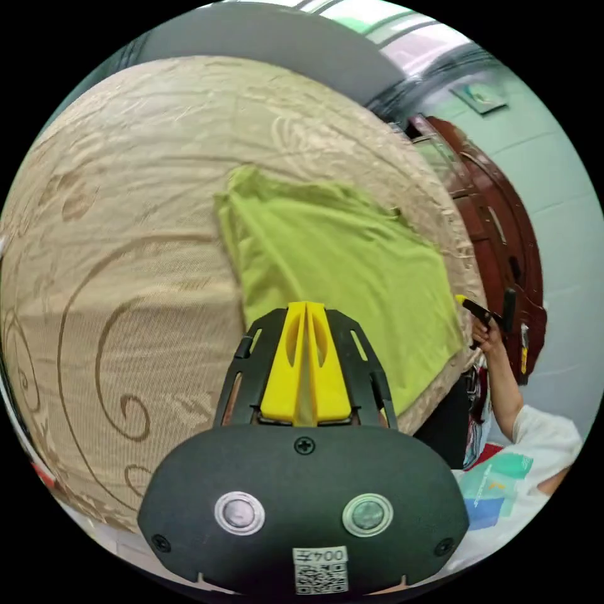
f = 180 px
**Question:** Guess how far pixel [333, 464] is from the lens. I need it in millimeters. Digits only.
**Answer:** 41

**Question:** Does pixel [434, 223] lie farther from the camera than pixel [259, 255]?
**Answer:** yes

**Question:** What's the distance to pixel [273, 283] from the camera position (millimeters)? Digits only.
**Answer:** 199

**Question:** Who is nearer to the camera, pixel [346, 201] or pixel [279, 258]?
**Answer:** pixel [279, 258]

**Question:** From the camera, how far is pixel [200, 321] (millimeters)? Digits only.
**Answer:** 173

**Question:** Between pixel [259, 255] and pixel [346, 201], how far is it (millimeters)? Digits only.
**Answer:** 248

